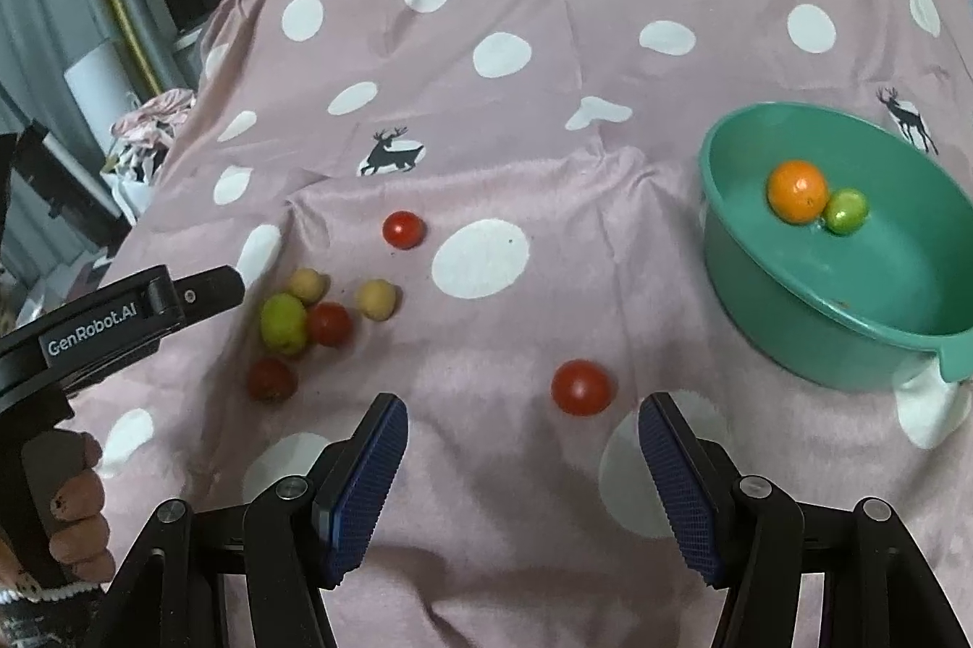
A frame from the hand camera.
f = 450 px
Can you tell me if the green fruit at pixel (284, 314) is right or left of the red tomato at pixel (583, 387) in this shot? Left.
Which way, up or down in the image, would the orange fruit at pixel (795, 187) have to slide to end up at the green bowl at pixel (856, 335)? Down.
In comparison to the green bowl at pixel (856, 335), how is the orange fruit at pixel (795, 187) placed relative to the camera: farther or closer? Farther.
To end up at the green fruit at pixel (284, 314), does the green bowl at pixel (856, 335) have to move farther from the camera or closer to it? Farther.
Is the measured width of the red tomato at pixel (583, 387) below 50 mm? Yes.
